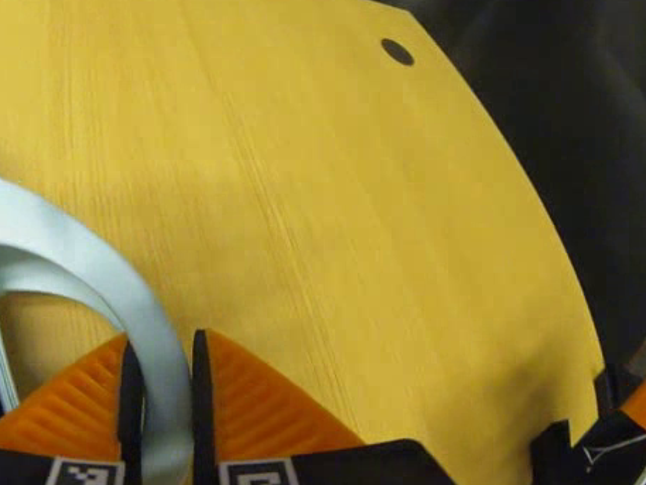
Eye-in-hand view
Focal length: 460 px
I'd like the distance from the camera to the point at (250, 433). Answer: 103 mm from the camera.
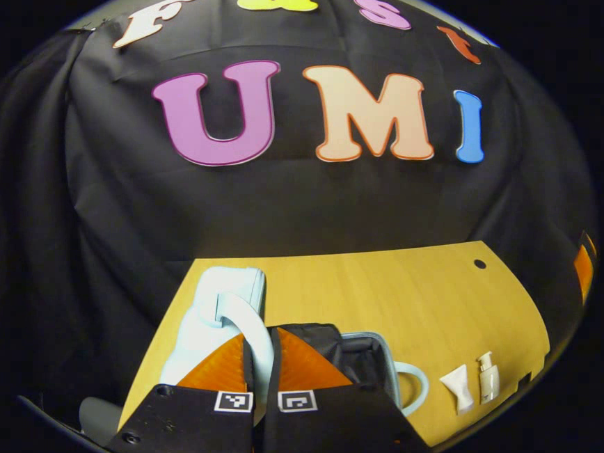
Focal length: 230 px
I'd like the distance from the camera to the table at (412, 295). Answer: 491 mm from the camera.
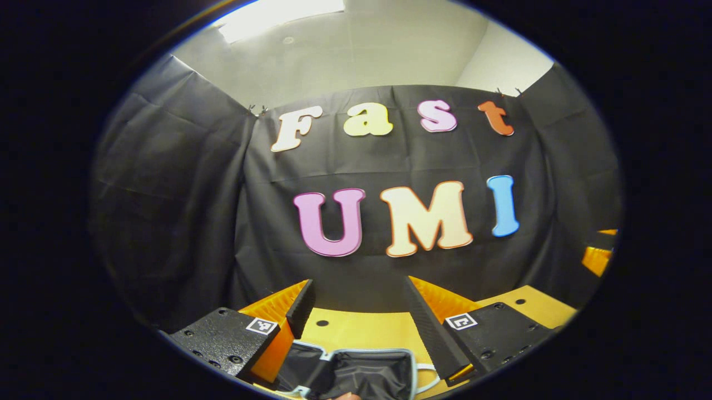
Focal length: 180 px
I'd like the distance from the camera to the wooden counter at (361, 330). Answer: 509 mm from the camera.
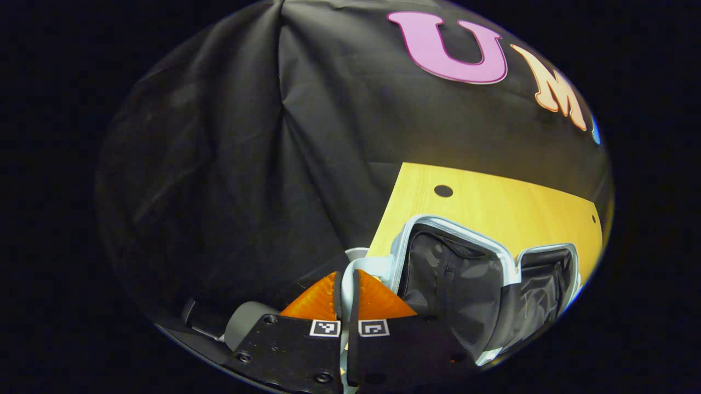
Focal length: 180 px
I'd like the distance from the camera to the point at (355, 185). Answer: 682 mm from the camera.
